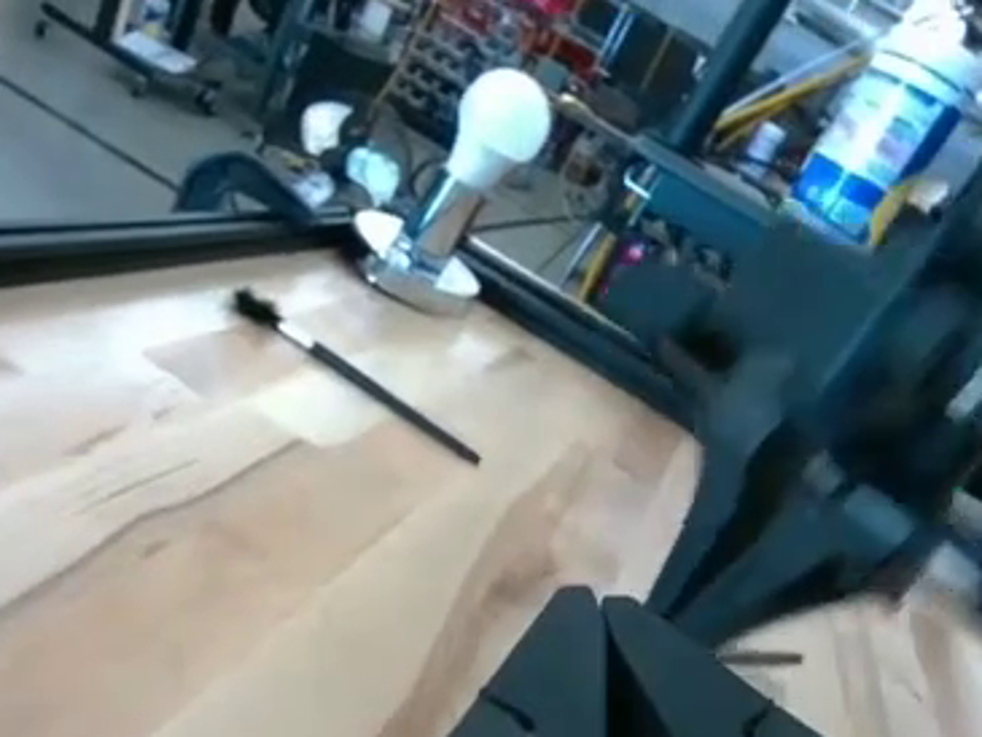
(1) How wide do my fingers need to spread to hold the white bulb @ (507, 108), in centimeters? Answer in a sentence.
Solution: The width across the white bulb @ (507, 108) works out to 5.7 centimeters.
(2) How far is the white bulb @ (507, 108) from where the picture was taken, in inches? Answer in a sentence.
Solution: The z-distance from the camera to the white bulb @ (507, 108) is 21.2 inches.
